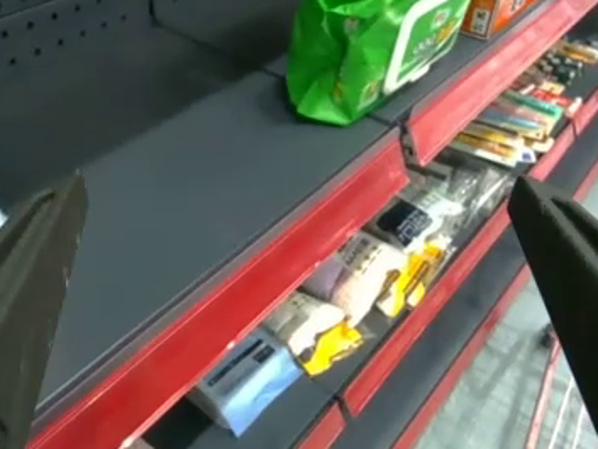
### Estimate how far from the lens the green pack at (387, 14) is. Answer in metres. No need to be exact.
0.39 m.

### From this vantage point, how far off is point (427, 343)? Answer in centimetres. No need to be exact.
125 cm.

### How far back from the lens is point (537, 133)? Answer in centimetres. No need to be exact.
116 cm.

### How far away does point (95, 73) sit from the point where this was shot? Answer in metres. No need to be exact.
0.50 m.

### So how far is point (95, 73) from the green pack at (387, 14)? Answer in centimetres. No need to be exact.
28 cm.

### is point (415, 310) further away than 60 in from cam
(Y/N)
N.

